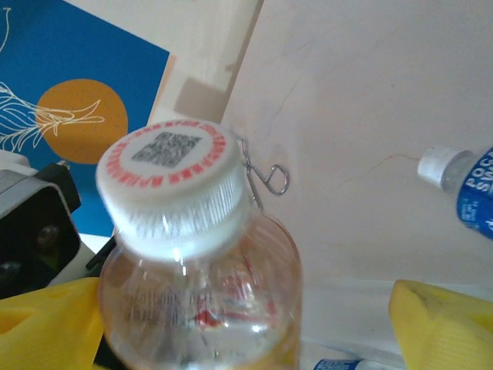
Left/right offset of the blue label located at 474,200 with respect to the end effector, in cm? Use a full sentence.
Answer: Measured sideways from the fingers, the position of the blue label located at 474,200 is 13.5 cm to the right.
What forward advance puts the fingertips level with the blue label located at 474,200, in cm? Use a full sentence.
Answer: The along-axis distance from the fingertips to the blue label located at 474,200 works out to 8.9 cm.
